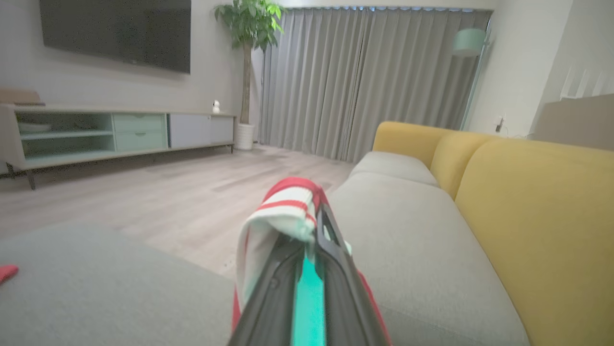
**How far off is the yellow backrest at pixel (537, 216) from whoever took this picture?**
Approximately 0.55 m

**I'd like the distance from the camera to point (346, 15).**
Approximately 3.11 m

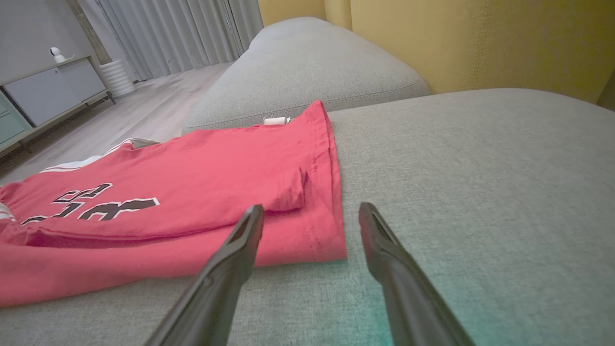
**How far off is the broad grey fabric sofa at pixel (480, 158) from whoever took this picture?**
Approximately 0.18 m

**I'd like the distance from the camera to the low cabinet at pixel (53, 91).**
Approximately 1.81 m

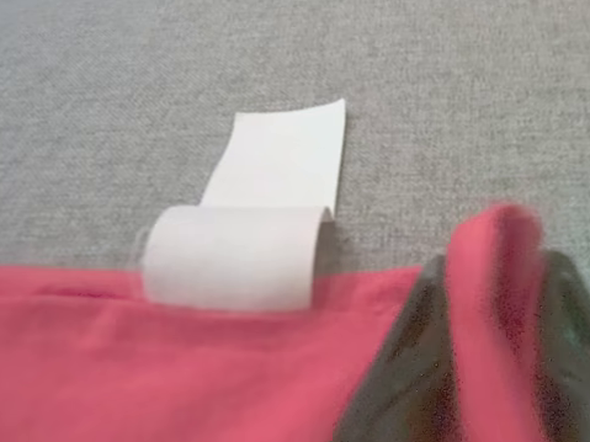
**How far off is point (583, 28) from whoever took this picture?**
Approximately 0.14 m

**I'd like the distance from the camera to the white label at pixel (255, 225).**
Approximately 0.11 m

